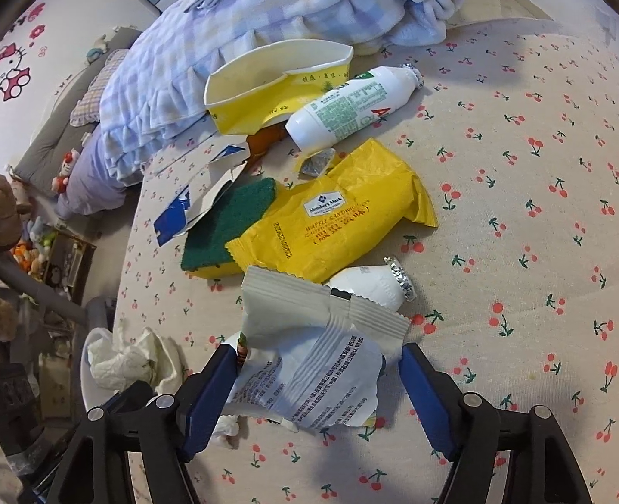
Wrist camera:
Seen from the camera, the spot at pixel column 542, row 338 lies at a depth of 4 inches.
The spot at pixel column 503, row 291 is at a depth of 4 inches.
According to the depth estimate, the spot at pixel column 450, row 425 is 2 inches from the camera.
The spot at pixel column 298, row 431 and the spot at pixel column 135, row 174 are 24 inches apart.
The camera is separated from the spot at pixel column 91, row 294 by 46 inches.
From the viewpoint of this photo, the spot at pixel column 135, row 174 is 19 inches away.
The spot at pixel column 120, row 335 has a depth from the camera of 10 inches.
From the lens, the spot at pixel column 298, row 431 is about 5 inches away.
